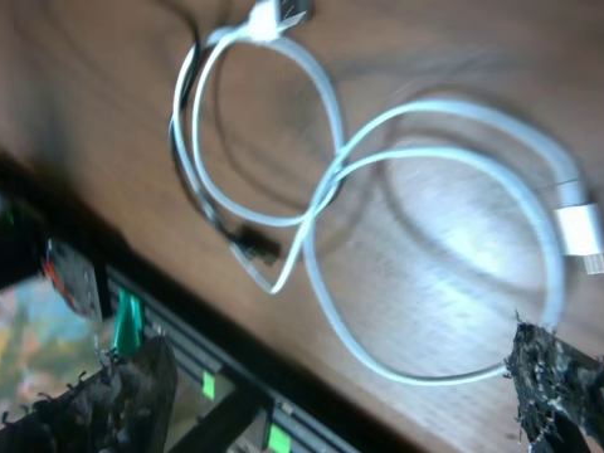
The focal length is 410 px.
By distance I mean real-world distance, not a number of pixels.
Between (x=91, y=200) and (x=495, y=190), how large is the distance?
30.8 centimetres

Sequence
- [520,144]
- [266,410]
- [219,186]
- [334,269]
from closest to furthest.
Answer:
[520,144]
[334,269]
[219,186]
[266,410]

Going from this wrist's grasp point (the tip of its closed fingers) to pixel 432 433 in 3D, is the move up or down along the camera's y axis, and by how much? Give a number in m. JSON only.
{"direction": "down", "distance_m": 0.075}

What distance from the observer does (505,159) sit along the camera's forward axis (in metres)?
0.139

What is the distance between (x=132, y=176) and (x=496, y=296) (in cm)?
24.1

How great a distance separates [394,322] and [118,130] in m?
0.214

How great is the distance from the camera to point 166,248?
299 millimetres

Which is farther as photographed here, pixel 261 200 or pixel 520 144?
pixel 261 200

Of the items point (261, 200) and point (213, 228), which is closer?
point (261, 200)

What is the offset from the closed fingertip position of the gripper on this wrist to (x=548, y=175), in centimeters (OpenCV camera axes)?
(7.7, -5.2, 3.8)

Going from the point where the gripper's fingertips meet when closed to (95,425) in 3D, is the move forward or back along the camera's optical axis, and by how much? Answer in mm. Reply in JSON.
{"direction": "back", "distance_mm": 30}

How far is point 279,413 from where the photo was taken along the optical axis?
0.850ft

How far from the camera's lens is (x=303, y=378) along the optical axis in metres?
0.261

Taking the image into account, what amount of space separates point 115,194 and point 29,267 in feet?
0.400

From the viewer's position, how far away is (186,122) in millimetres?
233

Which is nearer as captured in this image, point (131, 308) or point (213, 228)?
point (213, 228)

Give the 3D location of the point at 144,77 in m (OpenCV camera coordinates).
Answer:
(-0.090, -0.086, 0.240)

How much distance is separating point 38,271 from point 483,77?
1.269 ft

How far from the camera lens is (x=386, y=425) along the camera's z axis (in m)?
0.230

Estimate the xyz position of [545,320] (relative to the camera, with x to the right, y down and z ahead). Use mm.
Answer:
(95, 36, 151)

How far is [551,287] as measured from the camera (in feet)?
0.476

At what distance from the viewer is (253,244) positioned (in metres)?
0.239

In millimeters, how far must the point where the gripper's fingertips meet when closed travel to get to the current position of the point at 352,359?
139

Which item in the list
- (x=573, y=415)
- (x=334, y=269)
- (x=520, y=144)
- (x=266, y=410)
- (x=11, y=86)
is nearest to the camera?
(x=573, y=415)

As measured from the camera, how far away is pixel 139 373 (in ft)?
0.259

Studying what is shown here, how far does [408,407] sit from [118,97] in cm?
25.1

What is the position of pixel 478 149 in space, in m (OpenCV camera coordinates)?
(0.064, -0.028, 0.143)
